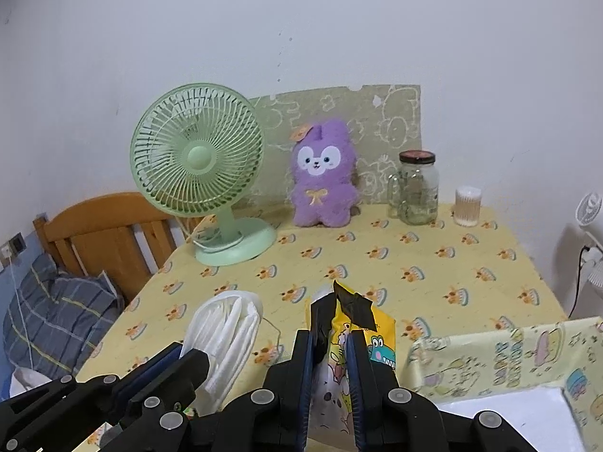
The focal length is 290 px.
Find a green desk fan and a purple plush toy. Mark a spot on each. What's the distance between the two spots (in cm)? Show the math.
Green desk fan: at (197, 142), depth ≈ 35.8 cm
Purple plush toy: at (324, 193), depth ≈ 56.1 cm
Gap in the image plane ≈ 18.0 cm
Depth gap = 56.1 - 35.8 = 20.3 cm
Distance = √(gap in the image plane² + depth gap²) = √(18.0² + 20.3²) = 27.1 cm
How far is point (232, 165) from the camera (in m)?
0.413
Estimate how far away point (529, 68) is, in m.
0.431
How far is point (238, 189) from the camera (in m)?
0.454
